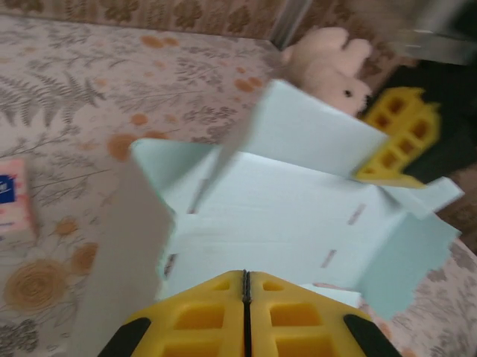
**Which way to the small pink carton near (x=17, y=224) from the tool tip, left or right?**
left

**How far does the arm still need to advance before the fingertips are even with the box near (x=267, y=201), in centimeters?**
7.6 centimeters

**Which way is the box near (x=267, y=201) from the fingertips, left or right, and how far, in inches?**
0.5 inches right

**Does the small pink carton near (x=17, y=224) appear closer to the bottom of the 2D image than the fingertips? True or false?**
false

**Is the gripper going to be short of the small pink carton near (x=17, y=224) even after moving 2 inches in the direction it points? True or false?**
true

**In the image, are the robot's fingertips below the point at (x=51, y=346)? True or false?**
false

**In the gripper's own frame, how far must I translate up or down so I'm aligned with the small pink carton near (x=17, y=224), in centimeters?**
5.8 centimeters down

